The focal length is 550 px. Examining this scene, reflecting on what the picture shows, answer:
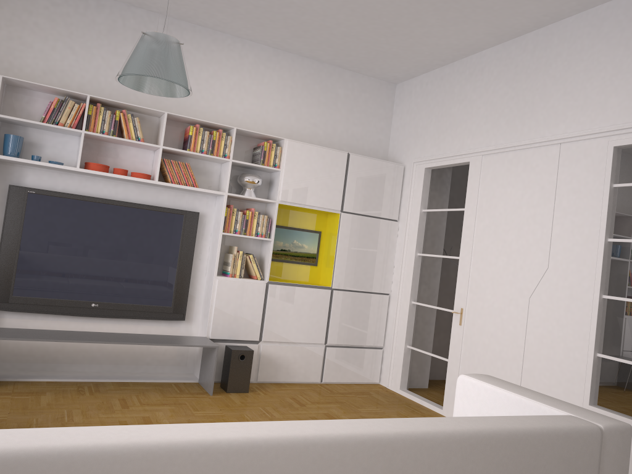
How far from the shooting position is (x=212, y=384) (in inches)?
190

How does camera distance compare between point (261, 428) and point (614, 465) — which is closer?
point (261, 428)

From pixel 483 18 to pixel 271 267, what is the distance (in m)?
3.14

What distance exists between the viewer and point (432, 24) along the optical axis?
16.0 feet

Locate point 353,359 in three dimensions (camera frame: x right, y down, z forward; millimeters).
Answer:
(405, 1452, 5932)

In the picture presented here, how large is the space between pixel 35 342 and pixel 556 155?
15.4 feet

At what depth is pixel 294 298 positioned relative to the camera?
5618mm

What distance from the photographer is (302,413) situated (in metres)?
4.61

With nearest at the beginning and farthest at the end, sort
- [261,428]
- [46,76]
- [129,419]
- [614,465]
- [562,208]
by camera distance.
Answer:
[261,428]
[614,465]
[129,419]
[562,208]
[46,76]

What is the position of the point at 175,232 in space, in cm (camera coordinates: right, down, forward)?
(-136, 7, 530)

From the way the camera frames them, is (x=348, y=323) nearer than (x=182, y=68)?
No

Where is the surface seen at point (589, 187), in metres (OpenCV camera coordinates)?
(2.02, -0.28, 4.06)

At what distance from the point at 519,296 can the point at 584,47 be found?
6.65ft

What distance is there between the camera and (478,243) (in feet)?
16.5

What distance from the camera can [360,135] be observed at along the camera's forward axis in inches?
252

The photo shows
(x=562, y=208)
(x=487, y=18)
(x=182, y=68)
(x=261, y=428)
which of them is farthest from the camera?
(x=487, y=18)

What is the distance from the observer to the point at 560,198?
168 inches

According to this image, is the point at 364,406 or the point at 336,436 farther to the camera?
the point at 364,406

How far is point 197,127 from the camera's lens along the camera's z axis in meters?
5.26

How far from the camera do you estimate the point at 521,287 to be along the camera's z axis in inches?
177

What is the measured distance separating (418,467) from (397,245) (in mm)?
4597

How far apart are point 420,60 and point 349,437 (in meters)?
4.93

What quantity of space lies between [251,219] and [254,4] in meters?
2.02
